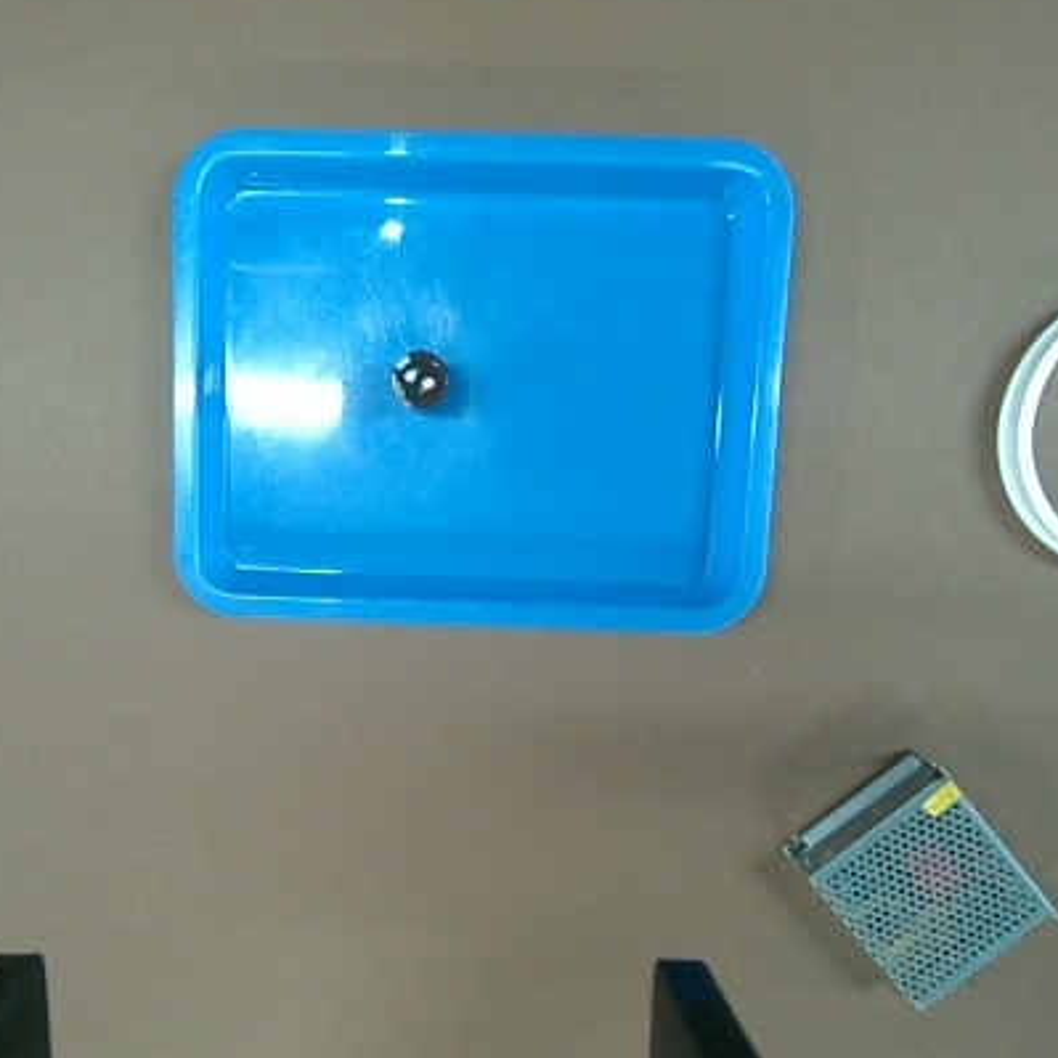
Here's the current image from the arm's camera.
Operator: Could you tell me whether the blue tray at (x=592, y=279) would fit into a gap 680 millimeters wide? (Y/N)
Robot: Y
